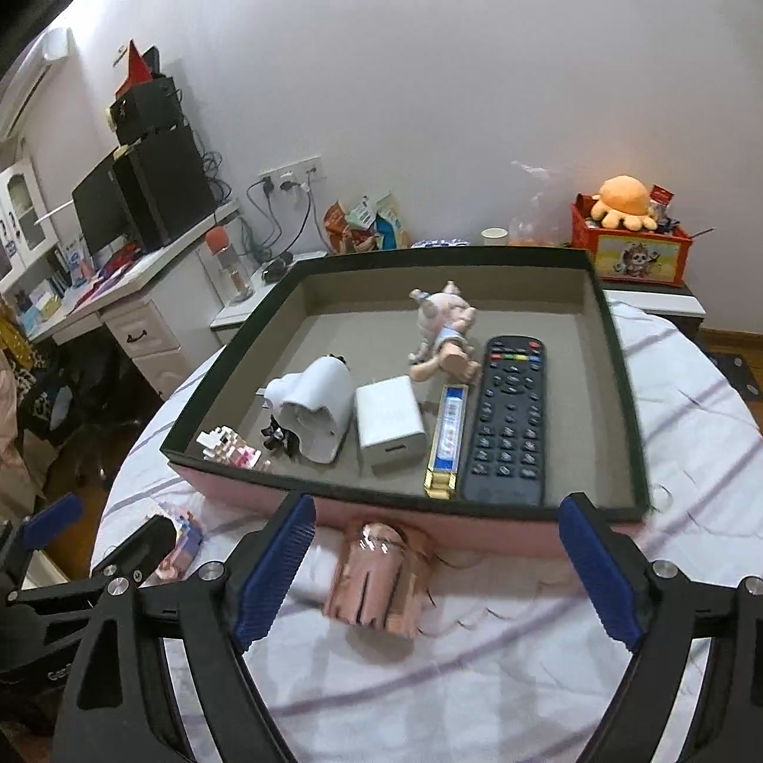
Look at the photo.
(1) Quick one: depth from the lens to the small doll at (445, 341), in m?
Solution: 0.234 m or so.
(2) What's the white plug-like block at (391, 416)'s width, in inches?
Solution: Close to 1.5 in.
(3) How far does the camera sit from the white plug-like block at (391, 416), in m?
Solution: Roughly 0.222 m.
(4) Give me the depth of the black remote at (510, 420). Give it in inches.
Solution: Maybe 8.4 in.
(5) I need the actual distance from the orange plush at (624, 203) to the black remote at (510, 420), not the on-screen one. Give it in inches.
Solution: It's about 35.0 in.
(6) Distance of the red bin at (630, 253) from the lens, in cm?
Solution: I'd estimate 81.6 cm.
